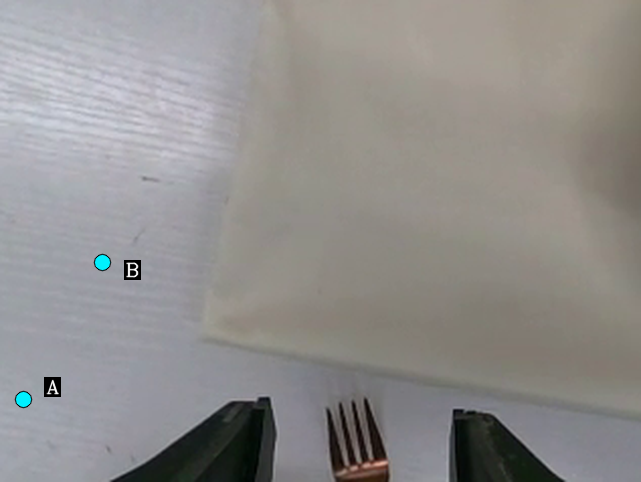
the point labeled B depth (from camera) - 35 cm
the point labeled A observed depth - 36 cm
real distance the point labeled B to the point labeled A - 7 cm
